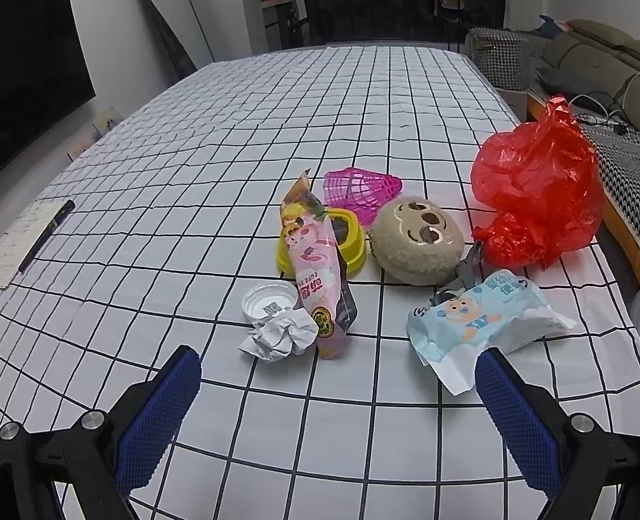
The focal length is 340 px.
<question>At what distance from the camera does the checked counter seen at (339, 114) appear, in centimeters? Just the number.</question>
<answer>48.8</answer>
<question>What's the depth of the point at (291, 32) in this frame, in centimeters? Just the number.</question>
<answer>272.5</answer>
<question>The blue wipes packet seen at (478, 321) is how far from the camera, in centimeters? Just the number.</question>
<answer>17.4</answer>
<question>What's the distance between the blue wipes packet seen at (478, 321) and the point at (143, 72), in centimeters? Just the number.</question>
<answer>220.6</answer>
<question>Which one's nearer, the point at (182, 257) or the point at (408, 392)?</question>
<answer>point at (408, 392)</answer>
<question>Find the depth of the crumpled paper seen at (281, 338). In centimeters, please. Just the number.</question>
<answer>18.9</answer>
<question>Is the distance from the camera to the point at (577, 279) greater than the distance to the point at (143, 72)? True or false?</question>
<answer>false</answer>
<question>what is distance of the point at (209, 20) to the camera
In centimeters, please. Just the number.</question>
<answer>182.0</answer>
